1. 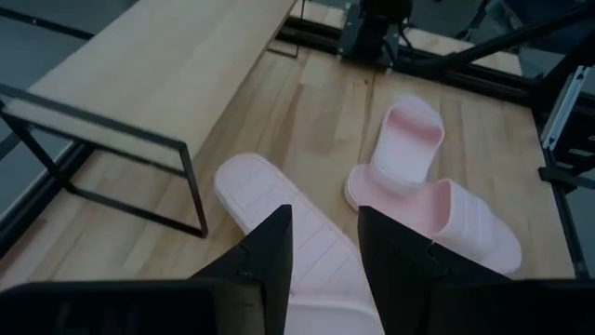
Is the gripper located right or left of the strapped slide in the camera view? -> left
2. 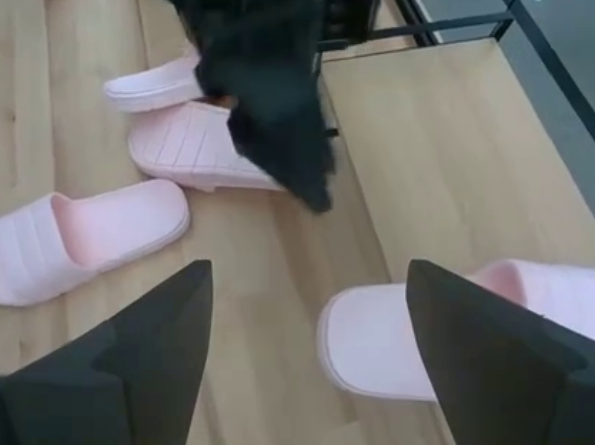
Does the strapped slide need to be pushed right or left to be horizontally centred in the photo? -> right
